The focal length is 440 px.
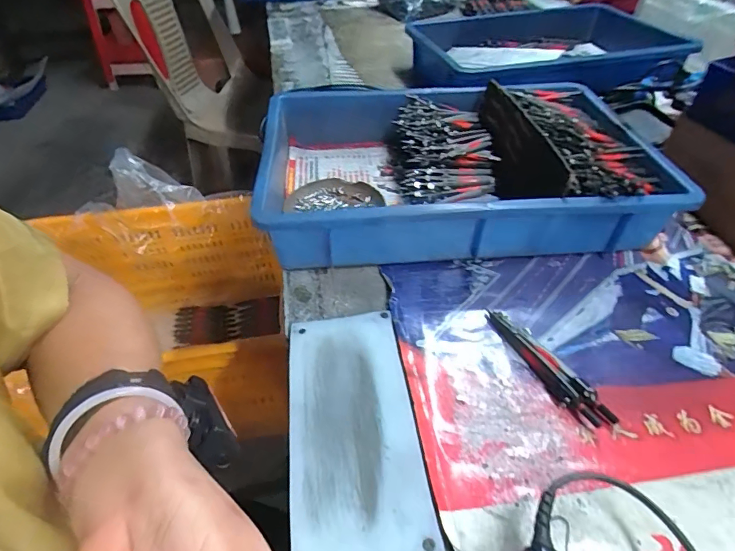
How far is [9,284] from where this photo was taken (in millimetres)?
251

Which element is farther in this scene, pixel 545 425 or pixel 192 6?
pixel 192 6

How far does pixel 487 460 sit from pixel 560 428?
6.6cm

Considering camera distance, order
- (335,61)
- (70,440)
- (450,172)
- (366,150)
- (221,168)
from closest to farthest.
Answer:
(70,440)
(450,172)
(366,150)
(335,61)
(221,168)

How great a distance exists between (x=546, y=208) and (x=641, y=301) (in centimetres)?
13.7

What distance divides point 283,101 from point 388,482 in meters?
0.509

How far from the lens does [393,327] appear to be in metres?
0.398

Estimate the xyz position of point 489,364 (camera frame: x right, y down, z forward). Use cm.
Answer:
(10.5, 7.7, 37.7)

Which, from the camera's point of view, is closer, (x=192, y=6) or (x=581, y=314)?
(x=581, y=314)

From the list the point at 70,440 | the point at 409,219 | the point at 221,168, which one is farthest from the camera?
the point at 221,168

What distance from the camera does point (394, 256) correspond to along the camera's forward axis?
1.498ft

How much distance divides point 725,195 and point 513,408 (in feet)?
1.283

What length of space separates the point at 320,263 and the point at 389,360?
136 millimetres

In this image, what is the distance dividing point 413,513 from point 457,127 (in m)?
0.457

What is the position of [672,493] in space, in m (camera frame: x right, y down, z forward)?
(0.212, 0.152, 0.304)

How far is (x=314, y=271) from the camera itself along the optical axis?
459 mm

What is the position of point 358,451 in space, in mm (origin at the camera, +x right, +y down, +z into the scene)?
(-6, 128, 316)

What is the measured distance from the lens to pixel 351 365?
1.203 ft

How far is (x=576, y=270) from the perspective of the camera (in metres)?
0.462

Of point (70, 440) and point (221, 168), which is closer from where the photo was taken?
point (70, 440)

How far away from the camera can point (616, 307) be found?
42.9cm

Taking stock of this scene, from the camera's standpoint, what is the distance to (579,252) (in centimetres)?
47.6

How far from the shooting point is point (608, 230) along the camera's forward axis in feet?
1.475
